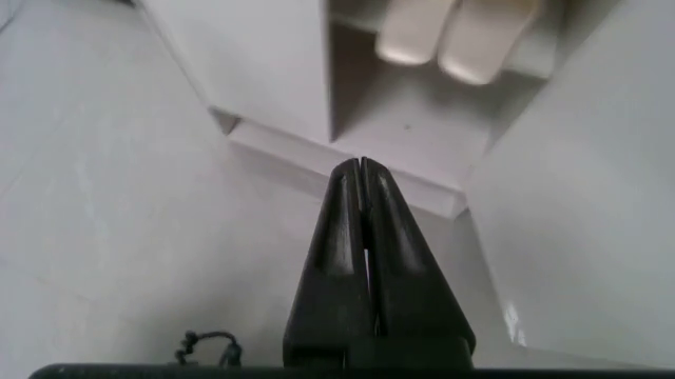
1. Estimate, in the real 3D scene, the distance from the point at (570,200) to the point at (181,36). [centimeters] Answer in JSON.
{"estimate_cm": 54.8}
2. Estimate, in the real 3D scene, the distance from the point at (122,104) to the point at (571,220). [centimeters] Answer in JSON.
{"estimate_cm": 121.1}
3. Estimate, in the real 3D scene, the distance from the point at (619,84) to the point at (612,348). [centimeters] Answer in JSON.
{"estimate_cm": 25.3}
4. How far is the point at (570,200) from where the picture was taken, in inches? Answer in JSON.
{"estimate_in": 14.4}
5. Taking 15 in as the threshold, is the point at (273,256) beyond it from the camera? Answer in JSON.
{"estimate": true}
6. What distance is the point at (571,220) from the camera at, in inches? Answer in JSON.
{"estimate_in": 14.5}
